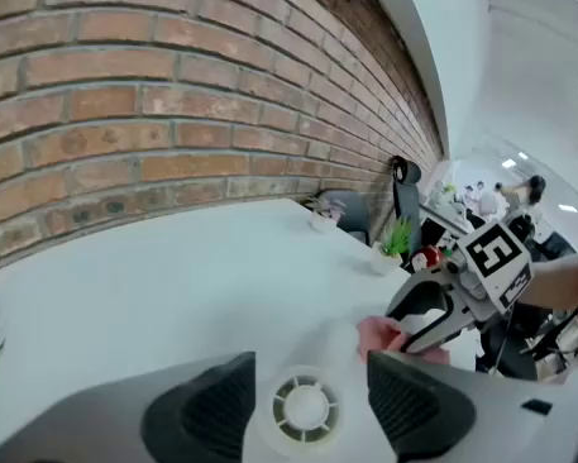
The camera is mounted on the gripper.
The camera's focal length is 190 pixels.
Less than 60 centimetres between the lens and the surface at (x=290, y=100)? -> yes
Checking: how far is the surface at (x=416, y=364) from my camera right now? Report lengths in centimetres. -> 5.3 centimetres
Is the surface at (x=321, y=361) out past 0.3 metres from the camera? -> no
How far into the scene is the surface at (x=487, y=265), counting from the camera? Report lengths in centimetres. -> 14.2 centimetres
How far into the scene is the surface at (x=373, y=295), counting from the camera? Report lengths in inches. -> 11.1 inches
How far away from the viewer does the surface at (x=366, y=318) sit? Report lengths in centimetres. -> 21.4 centimetres
